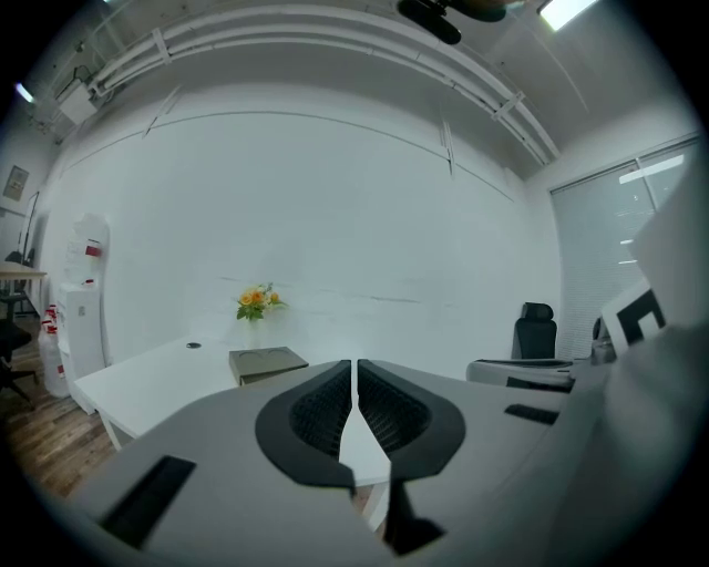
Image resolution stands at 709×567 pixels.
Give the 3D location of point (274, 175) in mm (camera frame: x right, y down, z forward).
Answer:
(-404, -541, 726)

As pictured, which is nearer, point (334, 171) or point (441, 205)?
point (334, 171)

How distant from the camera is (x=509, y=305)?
106.8 cm

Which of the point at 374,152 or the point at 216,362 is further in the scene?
the point at 374,152

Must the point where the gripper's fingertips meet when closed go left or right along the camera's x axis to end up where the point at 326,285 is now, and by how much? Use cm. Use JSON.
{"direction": "left", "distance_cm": 13.3}

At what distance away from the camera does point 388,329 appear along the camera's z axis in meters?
0.822

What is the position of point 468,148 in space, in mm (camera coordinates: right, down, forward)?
(1014, -1173, 1076)

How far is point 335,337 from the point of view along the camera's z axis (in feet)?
2.505

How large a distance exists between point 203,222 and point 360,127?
1.065 m

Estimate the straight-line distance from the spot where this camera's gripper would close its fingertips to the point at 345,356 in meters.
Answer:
0.730

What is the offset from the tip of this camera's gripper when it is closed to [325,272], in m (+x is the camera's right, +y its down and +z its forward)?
(-0.138, -0.091, 0.655)

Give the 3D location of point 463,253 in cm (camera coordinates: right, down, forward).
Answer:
(71.0, -18.2, 96.0)

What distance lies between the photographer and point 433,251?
905 millimetres

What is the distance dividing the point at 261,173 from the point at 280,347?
85.2 cm

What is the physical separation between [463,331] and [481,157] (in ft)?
5.106

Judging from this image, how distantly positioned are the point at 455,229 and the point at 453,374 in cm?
94.5

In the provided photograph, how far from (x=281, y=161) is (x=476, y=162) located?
155.7 centimetres

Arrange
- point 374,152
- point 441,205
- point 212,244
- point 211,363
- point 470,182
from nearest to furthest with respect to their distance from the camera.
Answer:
point 211,363 → point 212,244 → point 374,152 → point 441,205 → point 470,182

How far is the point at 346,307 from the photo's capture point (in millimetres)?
780

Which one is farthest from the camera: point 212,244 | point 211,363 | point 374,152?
point 374,152

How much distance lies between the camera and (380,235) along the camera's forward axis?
835mm

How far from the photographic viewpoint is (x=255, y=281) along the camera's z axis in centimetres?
69.4

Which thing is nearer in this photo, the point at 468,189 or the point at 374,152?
the point at 374,152

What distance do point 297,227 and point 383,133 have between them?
86.7 centimetres

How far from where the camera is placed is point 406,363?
83.8 centimetres

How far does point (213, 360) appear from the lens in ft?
1.746

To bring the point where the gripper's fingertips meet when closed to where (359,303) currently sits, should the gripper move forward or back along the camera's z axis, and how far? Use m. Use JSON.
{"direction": "forward", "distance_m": 0.685}
